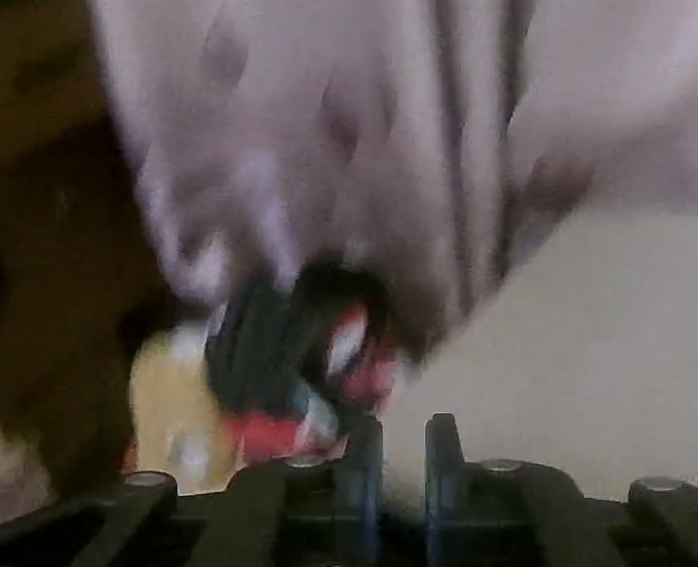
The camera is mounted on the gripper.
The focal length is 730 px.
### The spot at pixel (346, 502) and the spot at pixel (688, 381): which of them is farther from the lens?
I think the spot at pixel (688, 381).

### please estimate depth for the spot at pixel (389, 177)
That's 0.643 m.

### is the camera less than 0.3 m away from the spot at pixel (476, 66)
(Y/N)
N

